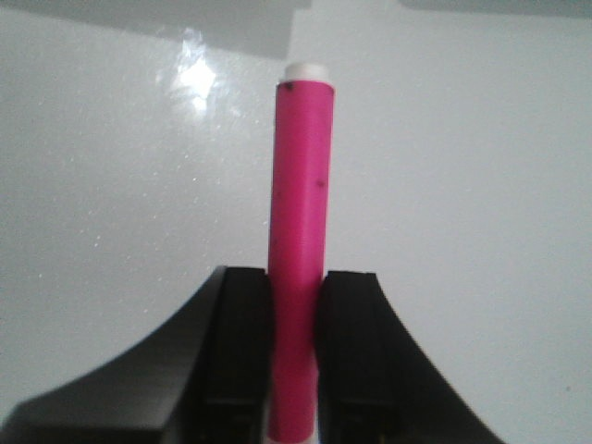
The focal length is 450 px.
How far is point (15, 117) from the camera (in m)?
0.209
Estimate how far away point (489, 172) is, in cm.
23.0
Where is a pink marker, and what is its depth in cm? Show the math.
Location: (302, 167)
Edges: (268, 253), (323, 255)
Size in the image = √((323 − 268)² + (255 − 253)²) = 55 px
Actual size ≈ 1.4 cm
Distance = focal length × actual size ÷ size in the image = 450 × 1.4 ÷ 55 = 11.5 cm
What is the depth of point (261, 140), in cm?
22.0
